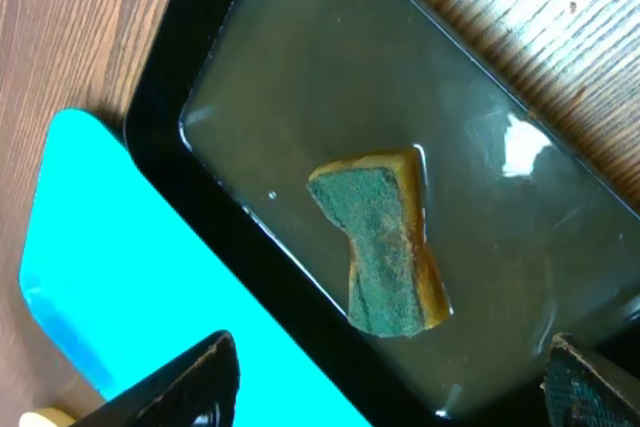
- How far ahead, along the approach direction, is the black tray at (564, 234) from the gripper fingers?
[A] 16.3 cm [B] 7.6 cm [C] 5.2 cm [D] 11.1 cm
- [D]
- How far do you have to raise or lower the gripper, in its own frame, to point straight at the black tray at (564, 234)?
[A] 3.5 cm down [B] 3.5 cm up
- [A]
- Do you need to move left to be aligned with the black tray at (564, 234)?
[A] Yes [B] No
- [B]
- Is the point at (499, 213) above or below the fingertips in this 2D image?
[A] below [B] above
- [B]
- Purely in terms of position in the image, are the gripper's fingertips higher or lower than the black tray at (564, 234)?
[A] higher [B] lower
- [B]
